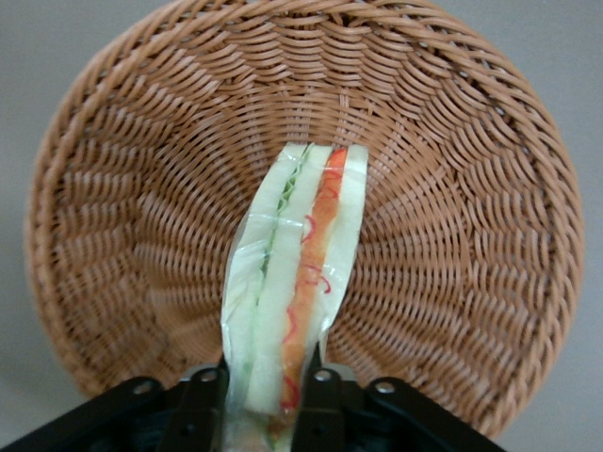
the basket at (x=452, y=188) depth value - 9 in
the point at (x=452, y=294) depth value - 9 in
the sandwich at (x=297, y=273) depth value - 6 in
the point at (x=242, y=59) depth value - 8 in
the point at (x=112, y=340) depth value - 9 in
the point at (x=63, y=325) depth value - 8 in
